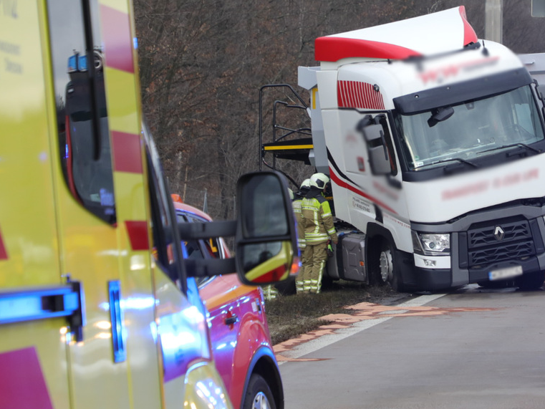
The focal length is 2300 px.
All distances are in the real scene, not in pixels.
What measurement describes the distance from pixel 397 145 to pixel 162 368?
2071 mm

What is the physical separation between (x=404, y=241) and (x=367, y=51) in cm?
166

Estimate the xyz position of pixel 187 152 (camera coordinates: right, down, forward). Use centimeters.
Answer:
(-183, -113, 4990)

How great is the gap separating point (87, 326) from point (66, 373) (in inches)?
11.3

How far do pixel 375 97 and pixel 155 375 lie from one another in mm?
4136

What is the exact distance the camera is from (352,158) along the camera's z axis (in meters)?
6.91

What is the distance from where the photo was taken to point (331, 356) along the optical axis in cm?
2594

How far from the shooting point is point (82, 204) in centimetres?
550

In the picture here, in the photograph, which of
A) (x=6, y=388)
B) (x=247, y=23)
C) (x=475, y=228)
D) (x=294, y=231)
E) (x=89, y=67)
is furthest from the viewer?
(x=247, y=23)

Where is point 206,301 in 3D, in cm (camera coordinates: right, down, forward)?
(-32, 48, 1136)

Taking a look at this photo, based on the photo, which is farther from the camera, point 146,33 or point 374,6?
point 146,33

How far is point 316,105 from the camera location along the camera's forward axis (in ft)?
127

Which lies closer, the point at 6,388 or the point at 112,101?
the point at 6,388

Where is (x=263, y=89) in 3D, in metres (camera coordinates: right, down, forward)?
(-0.15, -2.07, 41.35)

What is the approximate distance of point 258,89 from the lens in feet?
139

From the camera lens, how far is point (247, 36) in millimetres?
28946

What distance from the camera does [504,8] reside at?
8.47m

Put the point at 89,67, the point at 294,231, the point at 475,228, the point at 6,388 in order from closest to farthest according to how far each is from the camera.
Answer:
the point at 6,388
the point at 89,67
the point at 294,231
the point at 475,228

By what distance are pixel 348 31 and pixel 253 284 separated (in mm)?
6414

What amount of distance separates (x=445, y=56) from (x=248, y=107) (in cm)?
3980

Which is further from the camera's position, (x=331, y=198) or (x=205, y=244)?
(x=331, y=198)

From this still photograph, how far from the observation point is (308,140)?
44515 mm

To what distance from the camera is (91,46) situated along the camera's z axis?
226 inches
